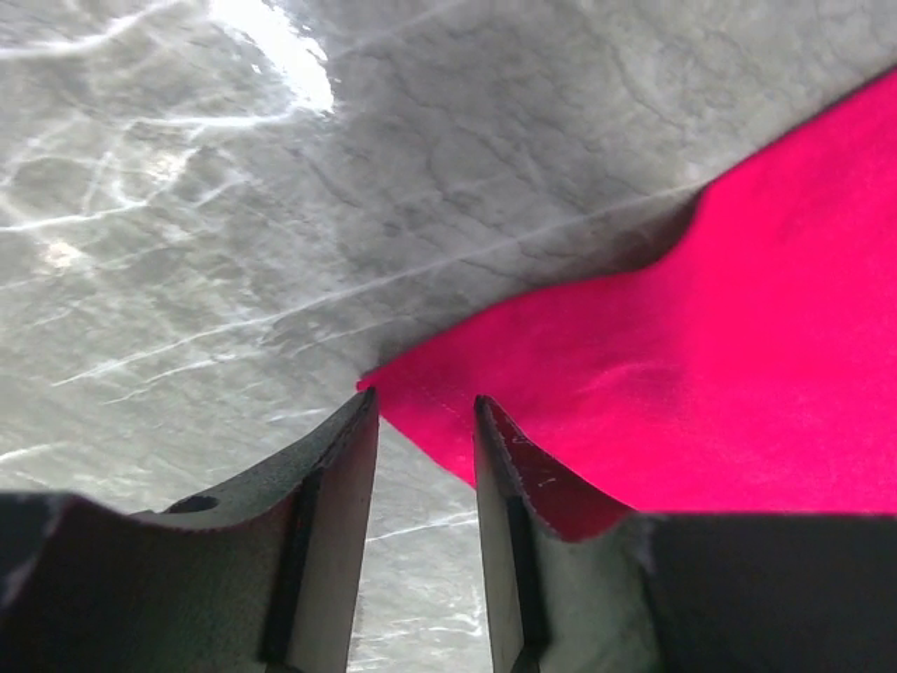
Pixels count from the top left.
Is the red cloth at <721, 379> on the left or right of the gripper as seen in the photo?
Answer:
right
